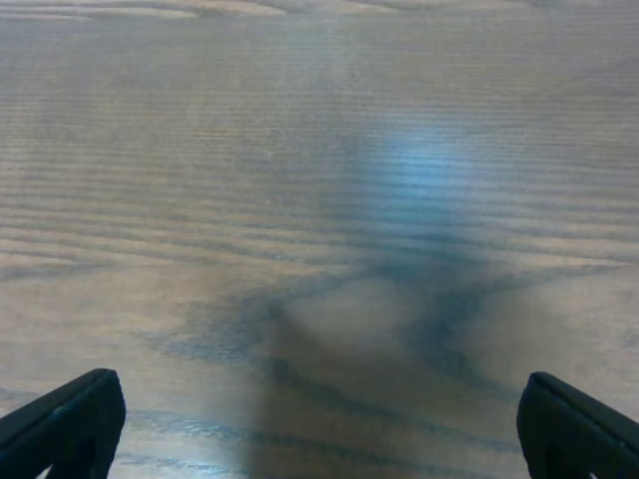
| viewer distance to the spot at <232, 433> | 18.0 cm |
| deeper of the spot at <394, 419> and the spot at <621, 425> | The spot at <394, 419> |
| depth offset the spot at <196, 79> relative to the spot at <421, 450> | 8.9 cm |
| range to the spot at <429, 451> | 17.5 cm |
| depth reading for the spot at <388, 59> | 26.3 cm |
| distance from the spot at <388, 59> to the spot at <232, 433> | 22.3 cm |
